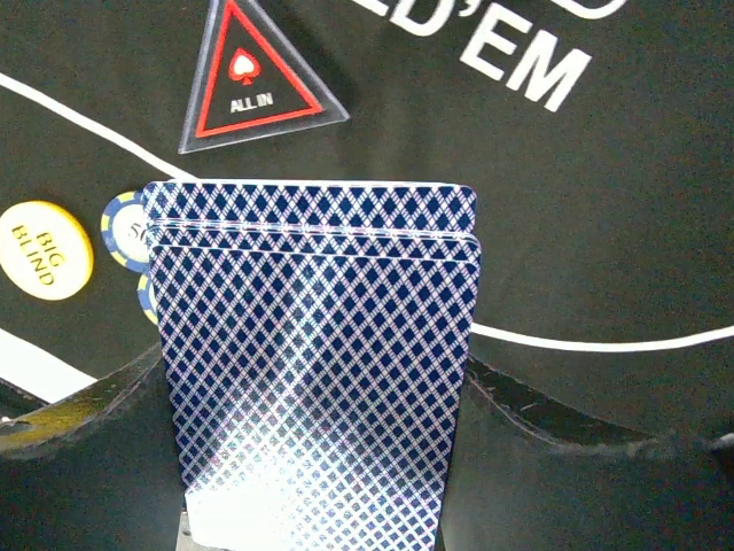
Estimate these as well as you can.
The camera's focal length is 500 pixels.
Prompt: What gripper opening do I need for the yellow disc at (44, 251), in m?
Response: 0.051

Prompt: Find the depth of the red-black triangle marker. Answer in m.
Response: 0.195

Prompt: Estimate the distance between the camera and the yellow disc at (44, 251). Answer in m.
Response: 0.243

